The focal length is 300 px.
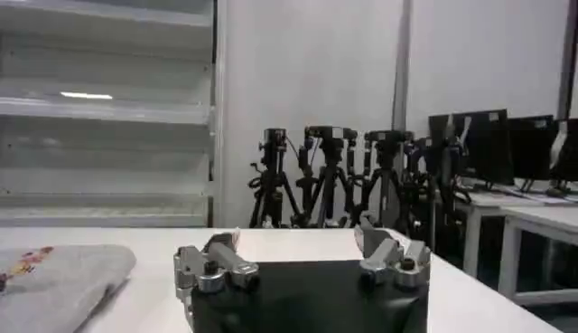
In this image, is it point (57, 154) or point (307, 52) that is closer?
point (57, 154)

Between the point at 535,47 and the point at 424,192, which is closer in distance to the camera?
the point at 424,192

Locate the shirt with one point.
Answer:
(54,280)

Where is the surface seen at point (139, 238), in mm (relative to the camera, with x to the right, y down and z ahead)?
(-326, 140, 633)

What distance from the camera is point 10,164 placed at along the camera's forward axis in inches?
49.66

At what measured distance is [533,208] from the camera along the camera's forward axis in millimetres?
1175

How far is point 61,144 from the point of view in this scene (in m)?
1.297

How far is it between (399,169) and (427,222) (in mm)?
276

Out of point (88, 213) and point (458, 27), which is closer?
point (88, 213)

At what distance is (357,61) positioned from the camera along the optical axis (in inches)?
71.15

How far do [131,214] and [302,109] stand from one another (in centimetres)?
106.3

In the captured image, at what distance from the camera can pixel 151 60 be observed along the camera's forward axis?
1.377 metres

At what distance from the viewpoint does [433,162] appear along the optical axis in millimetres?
1460

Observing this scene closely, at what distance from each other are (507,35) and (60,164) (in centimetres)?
271.2

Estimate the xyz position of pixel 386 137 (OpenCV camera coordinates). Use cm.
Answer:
(42.6, -16.0, 136.4)

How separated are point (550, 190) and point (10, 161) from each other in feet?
8.710

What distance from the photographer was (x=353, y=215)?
1.408 meters

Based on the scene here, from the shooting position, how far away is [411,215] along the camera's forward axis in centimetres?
135.8
